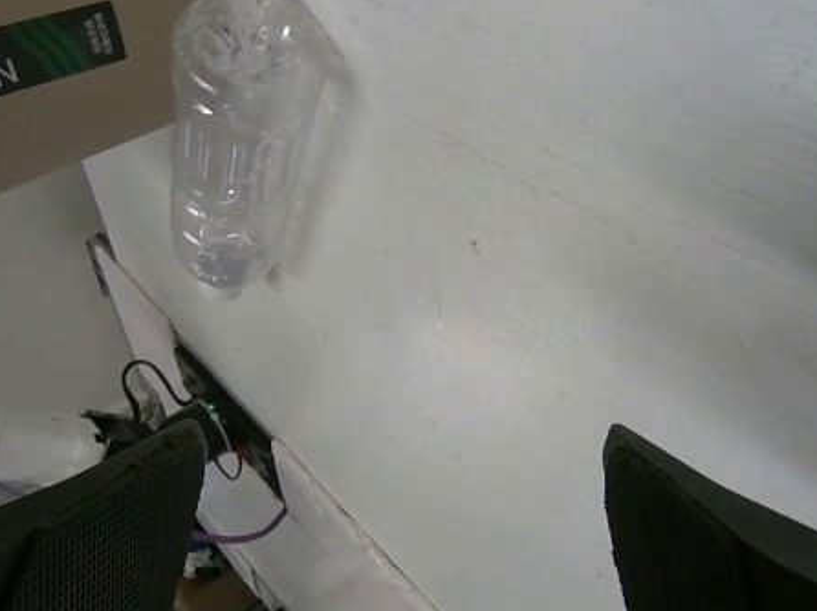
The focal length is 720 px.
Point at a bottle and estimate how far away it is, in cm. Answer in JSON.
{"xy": [246, 50], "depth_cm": 30.0}
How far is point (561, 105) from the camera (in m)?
0.229
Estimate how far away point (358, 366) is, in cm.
44.7
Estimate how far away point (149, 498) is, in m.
0.120
